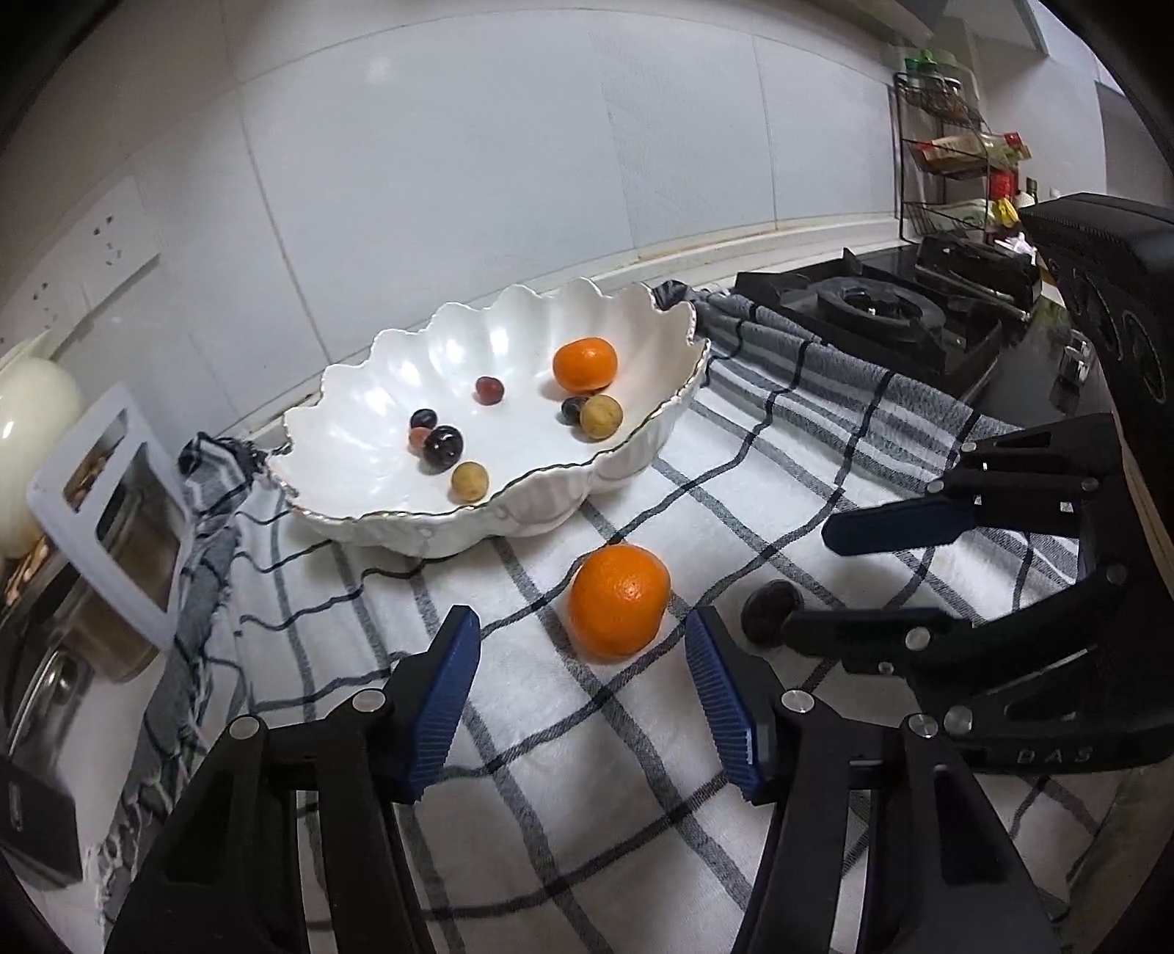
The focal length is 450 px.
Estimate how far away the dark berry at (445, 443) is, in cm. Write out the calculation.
Actual size: about 2.8 cm
Opposite edges: (427, 462), (458, 431)
Size in pixels = sqrt((458 - 427)^2 + (462 - 431)^2) = 44 px
Distance = focal length * actual size / size in pixels = 450 * 2.8 / 44 = 28.6 cm
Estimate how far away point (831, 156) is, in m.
0.481
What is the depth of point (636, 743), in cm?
15.2
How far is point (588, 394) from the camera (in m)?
0.315
